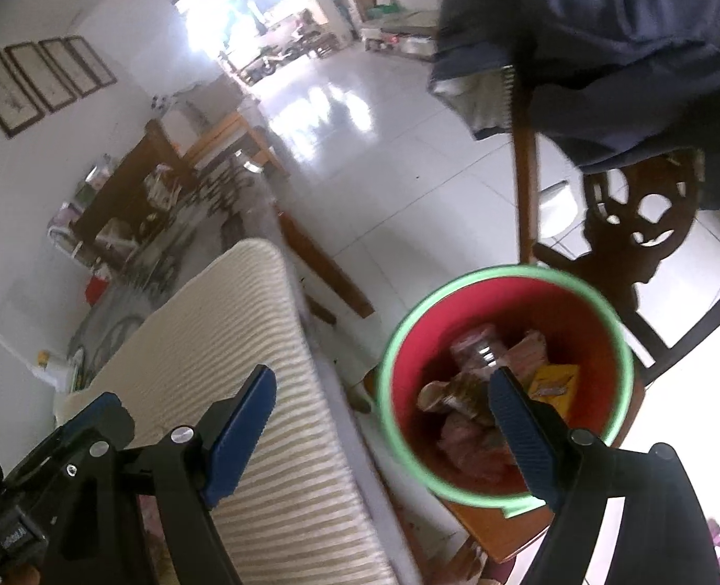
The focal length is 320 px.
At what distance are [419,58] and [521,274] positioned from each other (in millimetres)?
2838

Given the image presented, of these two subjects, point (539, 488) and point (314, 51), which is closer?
point (539, 488)

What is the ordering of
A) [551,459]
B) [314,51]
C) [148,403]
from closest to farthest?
[551,459], [148,403], [314,51]

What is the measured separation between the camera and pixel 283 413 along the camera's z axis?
255mm

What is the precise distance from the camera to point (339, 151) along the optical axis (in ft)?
6.338

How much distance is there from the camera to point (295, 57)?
414.2 centimetres

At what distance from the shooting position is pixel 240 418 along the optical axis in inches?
3.38

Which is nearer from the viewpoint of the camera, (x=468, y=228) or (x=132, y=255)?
(x=132, y=255)

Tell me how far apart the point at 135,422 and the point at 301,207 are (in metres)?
1.570

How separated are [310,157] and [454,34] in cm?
193.7

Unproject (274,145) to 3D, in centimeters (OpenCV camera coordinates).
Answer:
(-75.4, -126.0, 250.2)

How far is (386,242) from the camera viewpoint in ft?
4.378

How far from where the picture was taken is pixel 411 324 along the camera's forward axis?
0.330 meters

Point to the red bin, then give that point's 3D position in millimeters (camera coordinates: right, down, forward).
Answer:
(506, 280), at (156, -13, 319)

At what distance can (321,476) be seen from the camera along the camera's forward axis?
8.38 inches

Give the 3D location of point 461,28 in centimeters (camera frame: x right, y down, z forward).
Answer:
(11.7, -32.2, 27.9)

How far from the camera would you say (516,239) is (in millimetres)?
1066

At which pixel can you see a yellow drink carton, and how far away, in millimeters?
[553, 384], 310 millimeters

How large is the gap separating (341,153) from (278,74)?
12.126 feet
